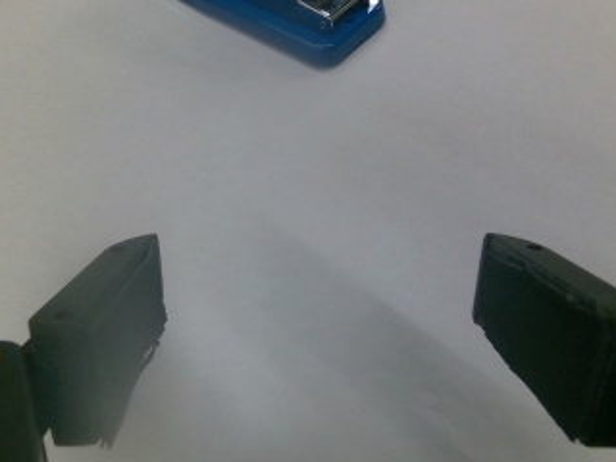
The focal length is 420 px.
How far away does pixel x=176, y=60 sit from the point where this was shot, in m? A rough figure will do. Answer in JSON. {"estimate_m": 0.21}
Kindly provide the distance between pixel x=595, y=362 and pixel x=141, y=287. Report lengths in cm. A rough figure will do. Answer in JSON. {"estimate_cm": 8}
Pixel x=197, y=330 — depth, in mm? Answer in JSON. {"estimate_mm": 143}
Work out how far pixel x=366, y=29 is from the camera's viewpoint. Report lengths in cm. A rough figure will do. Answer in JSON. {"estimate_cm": 20}
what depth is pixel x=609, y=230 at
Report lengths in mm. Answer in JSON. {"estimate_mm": 149}
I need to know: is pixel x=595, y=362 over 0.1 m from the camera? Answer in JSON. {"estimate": false}
